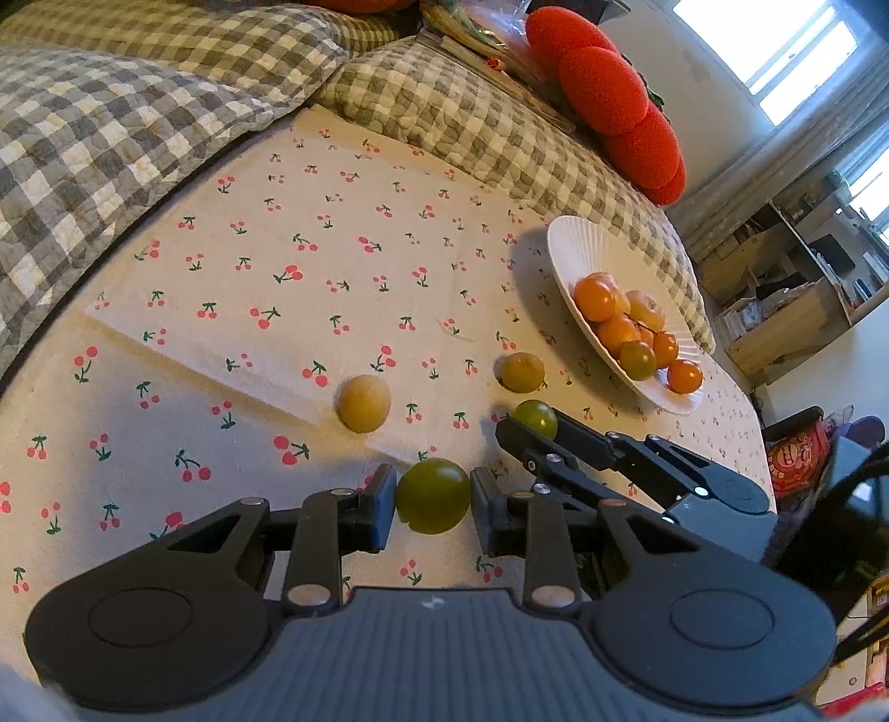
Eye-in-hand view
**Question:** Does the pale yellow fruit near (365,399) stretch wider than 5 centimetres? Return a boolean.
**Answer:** false

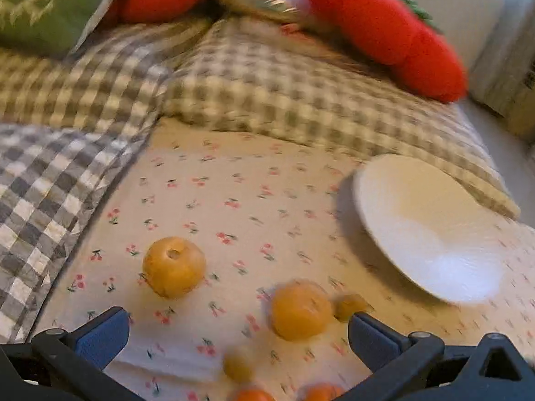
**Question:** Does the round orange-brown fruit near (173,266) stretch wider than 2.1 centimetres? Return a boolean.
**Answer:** true

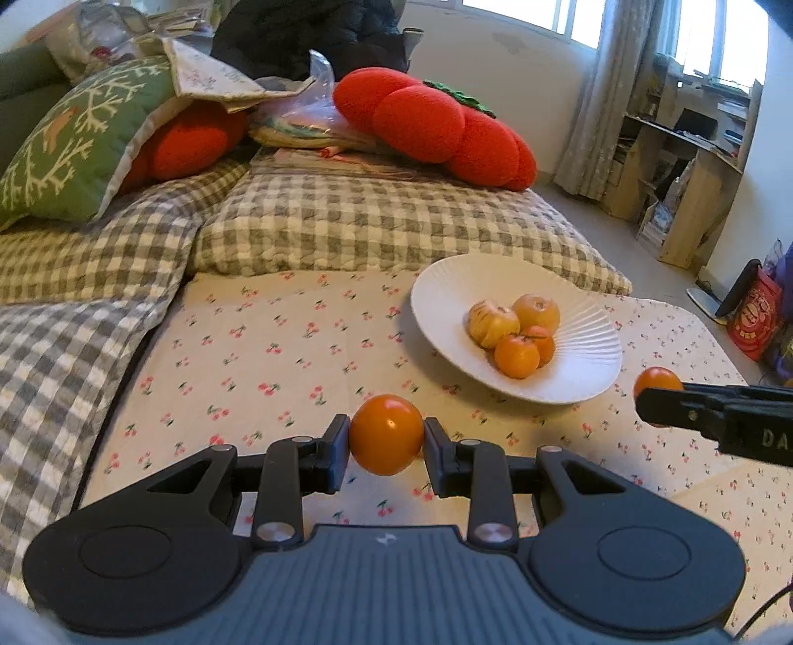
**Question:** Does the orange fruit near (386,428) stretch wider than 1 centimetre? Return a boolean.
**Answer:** true

